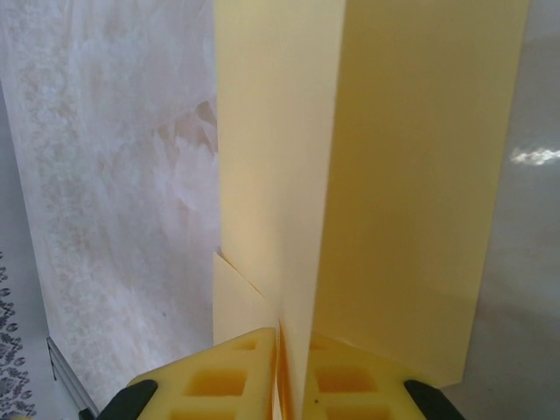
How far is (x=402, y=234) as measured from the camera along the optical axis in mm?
74

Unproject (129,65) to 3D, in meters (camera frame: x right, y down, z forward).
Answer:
(-0.077, -0.075, 0.173)

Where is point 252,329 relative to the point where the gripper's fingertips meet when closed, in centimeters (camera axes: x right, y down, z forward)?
(-1.0, 0.2, 1.7)

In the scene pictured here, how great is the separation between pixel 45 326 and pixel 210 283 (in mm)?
540

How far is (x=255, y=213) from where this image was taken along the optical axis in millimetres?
107

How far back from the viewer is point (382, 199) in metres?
0.074

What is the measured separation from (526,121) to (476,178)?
13mm

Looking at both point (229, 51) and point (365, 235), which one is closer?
point (365, 235)

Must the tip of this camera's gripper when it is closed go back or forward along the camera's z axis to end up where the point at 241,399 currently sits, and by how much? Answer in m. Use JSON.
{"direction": "back", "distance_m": 0.036}

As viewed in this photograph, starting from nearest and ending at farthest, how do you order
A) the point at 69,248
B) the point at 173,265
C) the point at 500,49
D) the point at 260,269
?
the point at 500,49 < the point at 260,269 < the point at 173,265 < the point at 69,248

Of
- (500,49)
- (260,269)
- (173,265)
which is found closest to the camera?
(500,49)

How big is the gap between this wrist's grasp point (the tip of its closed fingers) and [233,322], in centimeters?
4.1

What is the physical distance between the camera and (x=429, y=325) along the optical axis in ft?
0.251

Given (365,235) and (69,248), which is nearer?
(365,235)

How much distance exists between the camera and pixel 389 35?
67mm

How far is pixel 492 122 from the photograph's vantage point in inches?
2.53

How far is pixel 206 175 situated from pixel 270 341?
0.261 ft

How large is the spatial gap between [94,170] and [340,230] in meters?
0.215

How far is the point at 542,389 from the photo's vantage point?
0.067m

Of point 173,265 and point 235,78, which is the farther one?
point 173,265

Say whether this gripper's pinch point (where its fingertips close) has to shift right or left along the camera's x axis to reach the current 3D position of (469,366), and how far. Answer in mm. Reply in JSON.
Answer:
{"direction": "right", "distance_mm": 42}

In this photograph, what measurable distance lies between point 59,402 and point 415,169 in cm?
70.9

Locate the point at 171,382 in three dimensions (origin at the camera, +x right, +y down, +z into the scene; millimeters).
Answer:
(-20, 31, 63)

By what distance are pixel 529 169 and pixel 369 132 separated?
0.099 ft

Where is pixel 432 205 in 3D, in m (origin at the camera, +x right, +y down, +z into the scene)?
(0.031, -0.002, 0.071)

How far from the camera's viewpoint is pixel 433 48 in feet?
0.213

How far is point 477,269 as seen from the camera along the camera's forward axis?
0.231 feet
